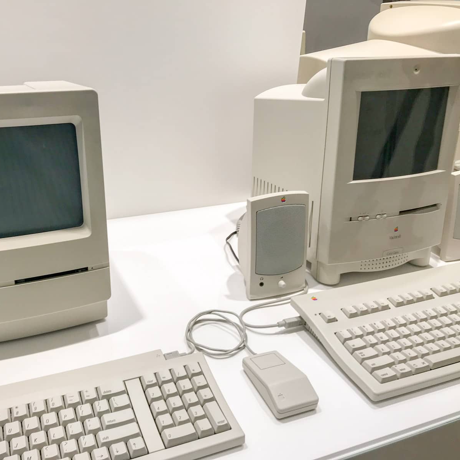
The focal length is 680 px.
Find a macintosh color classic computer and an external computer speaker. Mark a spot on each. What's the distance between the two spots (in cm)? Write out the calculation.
Macintosh color classic computer: pixel (365, 155), depth ≈ 99.3 cm
External computer speaker: pixel (273, 244), depth ≈ 99.9 cm
Gap in the image plane ≈ 18.7 cm
Depth gap = 99.9 − 99.3 = 0.6 cm
Total distance = √(gap in the image plane² + depth gap²) = √(18.7² + 0.6²) = 18.7 cm
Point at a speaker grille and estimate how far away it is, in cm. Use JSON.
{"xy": [280, 239], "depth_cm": 100.2}
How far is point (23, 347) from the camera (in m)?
0.907
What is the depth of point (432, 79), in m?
0.980
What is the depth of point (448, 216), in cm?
108.3
